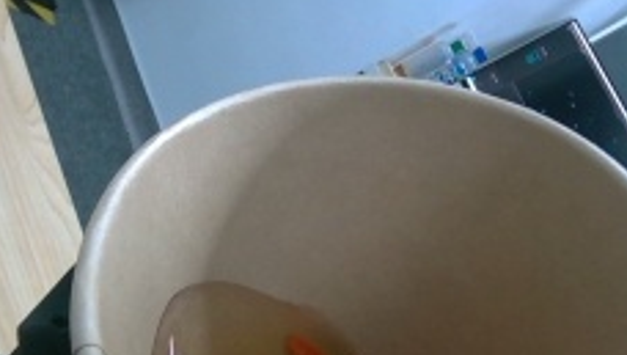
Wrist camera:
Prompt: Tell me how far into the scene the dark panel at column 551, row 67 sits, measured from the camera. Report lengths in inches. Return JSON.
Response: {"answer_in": 67.1}

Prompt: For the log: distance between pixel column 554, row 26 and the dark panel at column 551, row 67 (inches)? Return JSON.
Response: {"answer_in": 4.6}

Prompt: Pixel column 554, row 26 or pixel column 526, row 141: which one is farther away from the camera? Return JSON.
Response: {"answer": "pixel column 554, row 26"}

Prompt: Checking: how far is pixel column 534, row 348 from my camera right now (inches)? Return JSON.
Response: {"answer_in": 3.8}

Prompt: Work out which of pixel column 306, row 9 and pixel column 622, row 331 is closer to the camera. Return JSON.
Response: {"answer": "pixel column 622, row 331"}

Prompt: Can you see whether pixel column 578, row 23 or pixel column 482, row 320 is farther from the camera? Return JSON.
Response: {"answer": "pixel column 578, row 23"}

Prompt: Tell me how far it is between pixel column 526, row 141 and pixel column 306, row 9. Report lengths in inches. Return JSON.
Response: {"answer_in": 60.2}

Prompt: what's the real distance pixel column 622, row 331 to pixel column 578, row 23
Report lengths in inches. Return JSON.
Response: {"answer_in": 72.0}

